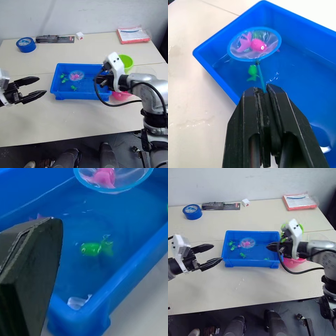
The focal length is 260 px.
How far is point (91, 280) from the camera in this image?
0.258 meters

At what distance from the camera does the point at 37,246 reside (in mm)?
74

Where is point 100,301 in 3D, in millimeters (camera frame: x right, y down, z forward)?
(12, 34, 180)

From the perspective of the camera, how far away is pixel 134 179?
0.256 m

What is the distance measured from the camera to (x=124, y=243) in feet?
0.933

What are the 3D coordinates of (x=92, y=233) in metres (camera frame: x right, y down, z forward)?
(0.010, -0.021, 0.292)

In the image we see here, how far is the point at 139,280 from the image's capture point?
0.843 feet

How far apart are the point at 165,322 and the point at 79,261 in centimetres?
10.4

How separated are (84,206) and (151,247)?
0.453ft

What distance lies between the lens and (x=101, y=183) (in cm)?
25.7

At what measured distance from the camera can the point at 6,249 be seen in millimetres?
69

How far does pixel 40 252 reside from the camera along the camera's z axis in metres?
0.076

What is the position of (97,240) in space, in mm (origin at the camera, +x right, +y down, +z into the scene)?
(15, -12, 286)

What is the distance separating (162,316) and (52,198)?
0.631 ft

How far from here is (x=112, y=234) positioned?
0.956 ft

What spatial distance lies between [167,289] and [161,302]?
0.64 inches
